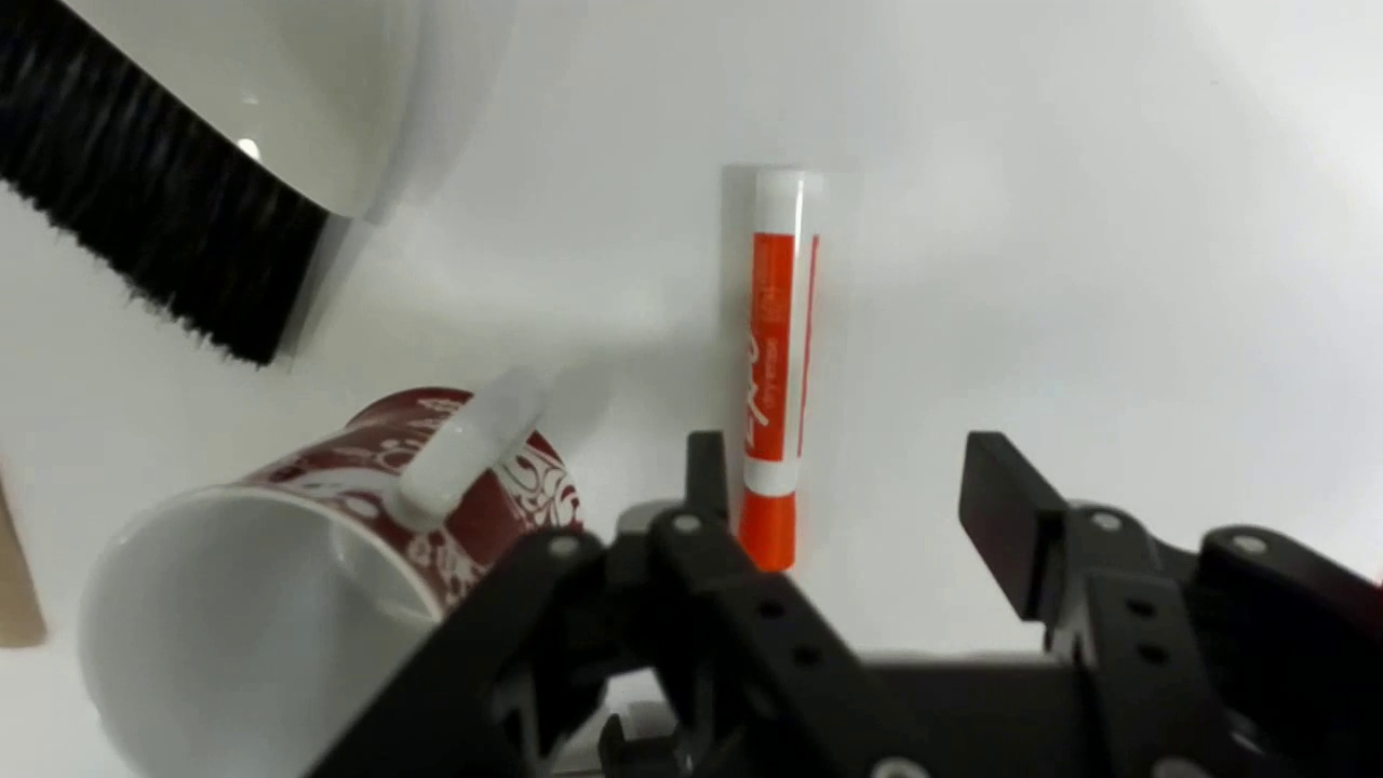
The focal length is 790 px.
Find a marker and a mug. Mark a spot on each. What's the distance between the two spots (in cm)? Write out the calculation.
Marker: at (777, 345), depth ≈ 22.0 cm
Mug: at (291, 561), depth ≈ 23.5 cm
Difference in the image plane ≈ 15.6 cm
Depth difference = 23.5 − 22.0 = 1.5 cm
Total distance = √(difference in the image plane² + depth difference²) = √(15.6² + 1.5²) = 15.7 cm
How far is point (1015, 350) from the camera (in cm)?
22.5
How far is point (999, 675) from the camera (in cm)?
9.4
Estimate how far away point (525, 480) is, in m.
0.22
